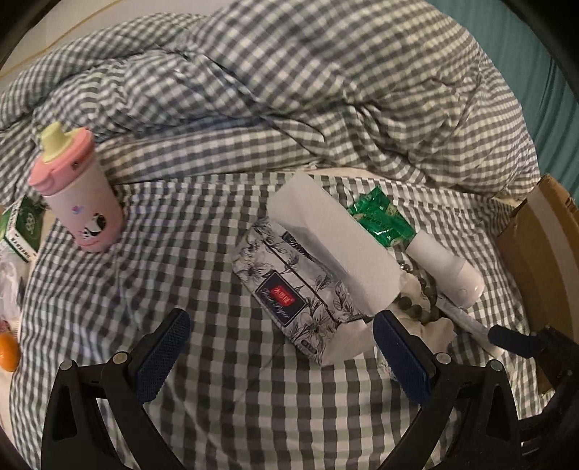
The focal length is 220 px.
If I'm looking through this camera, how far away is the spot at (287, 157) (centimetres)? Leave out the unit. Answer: 27.0
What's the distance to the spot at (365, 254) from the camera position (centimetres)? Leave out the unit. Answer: 13.3
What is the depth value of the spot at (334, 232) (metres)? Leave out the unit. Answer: 0.141
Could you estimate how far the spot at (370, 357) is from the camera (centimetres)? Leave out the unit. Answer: 15.1
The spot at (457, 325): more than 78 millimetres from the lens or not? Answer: Yes.
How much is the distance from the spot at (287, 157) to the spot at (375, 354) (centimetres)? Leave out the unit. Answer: 24.2
